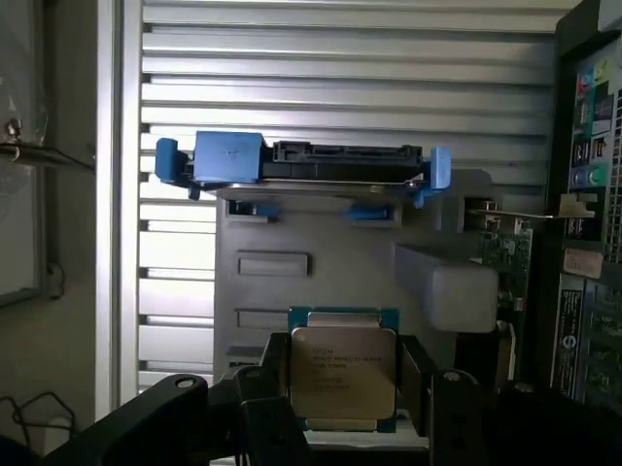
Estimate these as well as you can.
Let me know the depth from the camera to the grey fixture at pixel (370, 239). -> Measured from the camera, the grey fixture at pixel (370, 239) is 30.3 centimetres away.
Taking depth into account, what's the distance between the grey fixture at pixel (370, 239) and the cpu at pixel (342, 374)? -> The cpu at pixel (342, 374) lies at a distance from the grey fixture at pixel (370, 239) of about 17.5 centimetres.
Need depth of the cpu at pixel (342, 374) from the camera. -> The cpu at pixel (342, 374) lies at roughly 13.9 centimetres from the camera.
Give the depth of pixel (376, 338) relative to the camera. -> The camera is separated from pixel (376, 338) by 14.0 centimetres.
